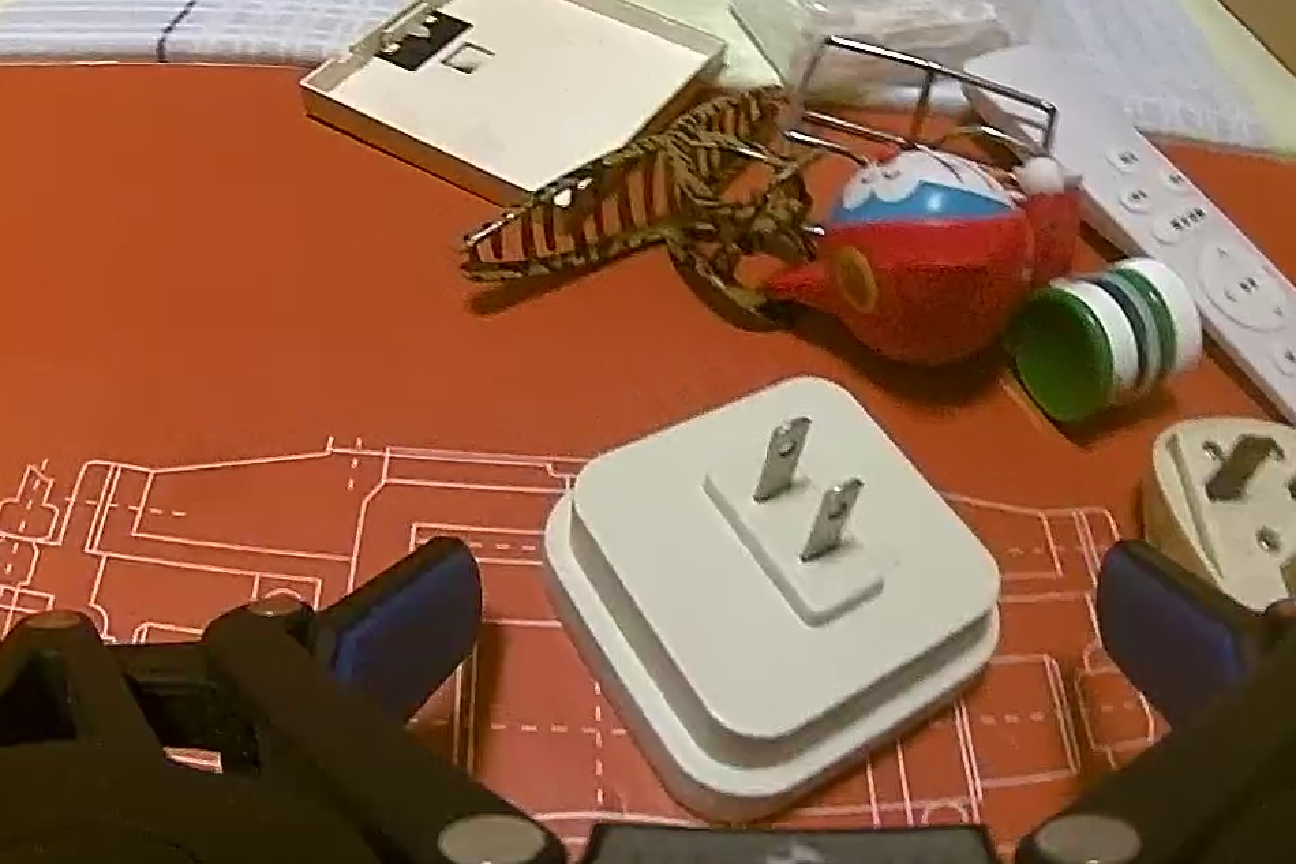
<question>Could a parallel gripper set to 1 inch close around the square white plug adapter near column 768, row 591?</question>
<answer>No</answer>
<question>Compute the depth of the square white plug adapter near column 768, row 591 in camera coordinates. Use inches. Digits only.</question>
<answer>5.9</answer>
